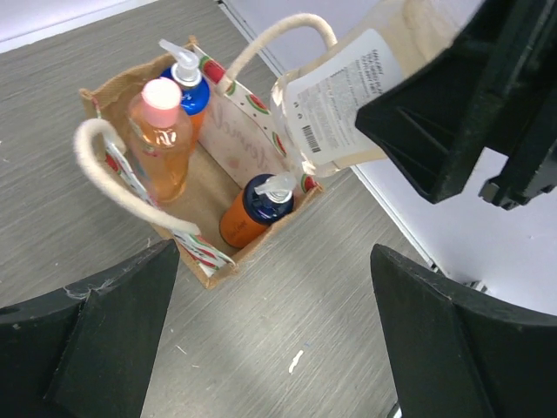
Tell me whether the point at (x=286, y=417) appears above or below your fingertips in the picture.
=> below
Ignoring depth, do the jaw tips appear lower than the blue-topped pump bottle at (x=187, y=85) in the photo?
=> yes
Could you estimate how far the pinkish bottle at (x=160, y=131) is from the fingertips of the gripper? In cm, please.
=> 19.5 cm
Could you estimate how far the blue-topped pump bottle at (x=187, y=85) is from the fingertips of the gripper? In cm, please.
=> 24.3 cm
